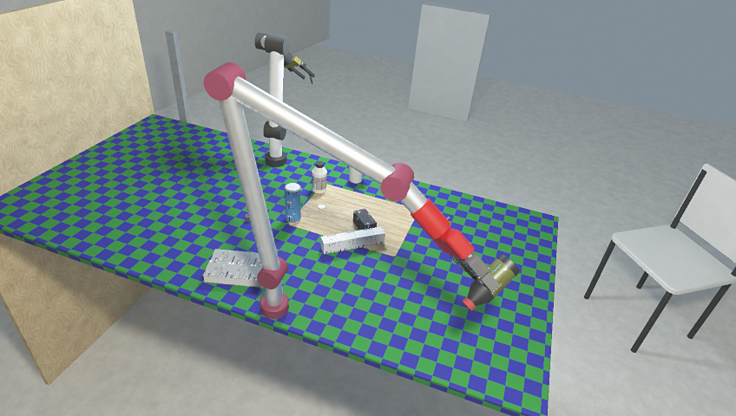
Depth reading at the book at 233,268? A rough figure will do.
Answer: The distance between the camera and the book at 233,268 comes out to 1.4 m.
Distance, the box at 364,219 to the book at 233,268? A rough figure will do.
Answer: The 3D distance between the box at 364,219 and the book at 233,268 comes to 0.5 m.
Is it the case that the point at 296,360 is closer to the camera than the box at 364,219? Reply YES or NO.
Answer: NO.
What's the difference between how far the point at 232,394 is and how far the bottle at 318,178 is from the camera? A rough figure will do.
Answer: The distance from the camera to the point at 232,394 exceeds that to the bottle at 318,178 by 0.3 m.
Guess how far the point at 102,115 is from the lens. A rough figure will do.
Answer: The point at 102,115 lies at roughly 2.0 m from the camera.
